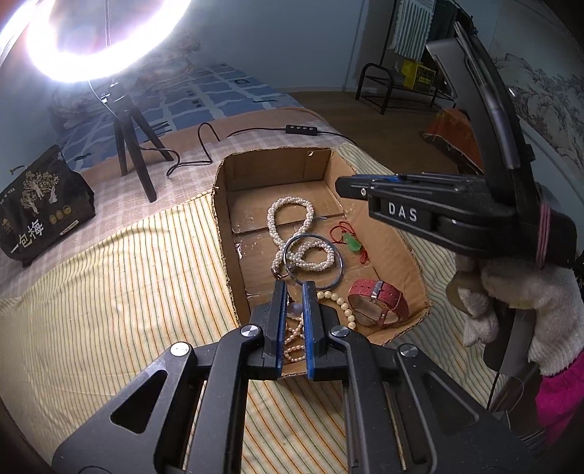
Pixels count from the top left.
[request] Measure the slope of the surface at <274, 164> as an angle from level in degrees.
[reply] 83
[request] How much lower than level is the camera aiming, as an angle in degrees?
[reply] 53
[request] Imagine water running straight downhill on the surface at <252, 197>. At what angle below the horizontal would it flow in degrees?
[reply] 3
